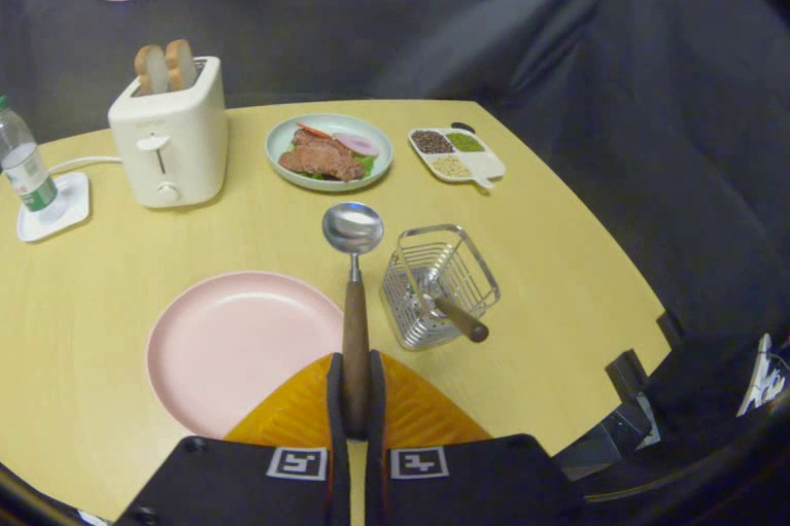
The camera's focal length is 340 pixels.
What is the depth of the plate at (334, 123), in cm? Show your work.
Physical size ~ 20.5 cm
Edges: (266, 152), (392, 152)
Apparent size = 392 - 266 = 126 px
Distance from the camera = focal length * physical size / apparent size = 340 * 20.5 / 126 = 55.3 cm
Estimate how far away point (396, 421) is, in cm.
8.8
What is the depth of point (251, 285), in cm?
33.4
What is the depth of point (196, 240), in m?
0.383
